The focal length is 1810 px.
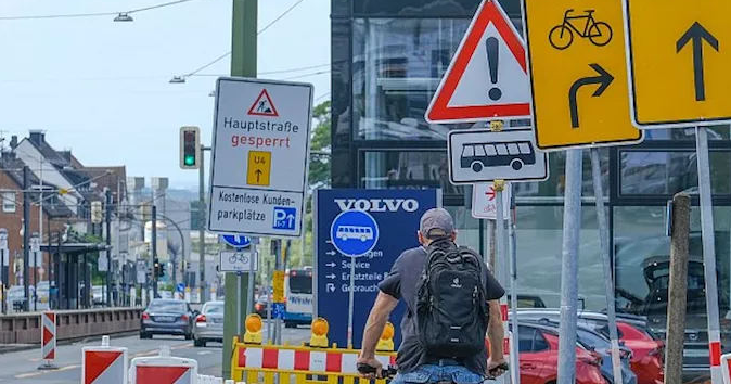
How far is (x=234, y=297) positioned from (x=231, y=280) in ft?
1.52

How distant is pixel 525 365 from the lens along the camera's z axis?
80.1 ft

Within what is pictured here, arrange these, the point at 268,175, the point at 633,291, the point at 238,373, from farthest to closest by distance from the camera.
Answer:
the point at 633,291 > the point at 238,373 > the point at 268,175

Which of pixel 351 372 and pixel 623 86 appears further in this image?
pixel 351 372

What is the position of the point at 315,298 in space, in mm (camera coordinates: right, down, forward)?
(-658, 1399, 23821)

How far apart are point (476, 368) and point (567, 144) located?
1.73 m

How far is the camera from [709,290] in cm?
773

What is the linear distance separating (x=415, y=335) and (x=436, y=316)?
165 millimetres

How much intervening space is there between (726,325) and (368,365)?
2504 cm

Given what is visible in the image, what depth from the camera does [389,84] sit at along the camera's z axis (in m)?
33.1

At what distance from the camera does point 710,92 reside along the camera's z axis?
24.9 ft

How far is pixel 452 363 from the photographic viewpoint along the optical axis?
8565 mm

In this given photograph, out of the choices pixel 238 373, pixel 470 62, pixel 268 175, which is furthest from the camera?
pixel 238 373

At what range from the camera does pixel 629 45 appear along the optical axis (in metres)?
7.79

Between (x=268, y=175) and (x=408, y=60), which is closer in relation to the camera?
(x=268, y=175)

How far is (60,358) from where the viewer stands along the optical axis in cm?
4788

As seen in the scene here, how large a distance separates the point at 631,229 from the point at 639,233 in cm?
16

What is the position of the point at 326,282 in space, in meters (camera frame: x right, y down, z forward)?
(-0.51, 1.20, 24.06)

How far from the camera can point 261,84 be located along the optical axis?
50.6 feet

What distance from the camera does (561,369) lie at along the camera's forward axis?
11.2 m

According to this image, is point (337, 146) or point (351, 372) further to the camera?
point (337, 146)

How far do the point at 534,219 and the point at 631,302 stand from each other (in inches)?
91.7

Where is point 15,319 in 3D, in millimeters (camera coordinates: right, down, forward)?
(-11511, 4206, 60638)
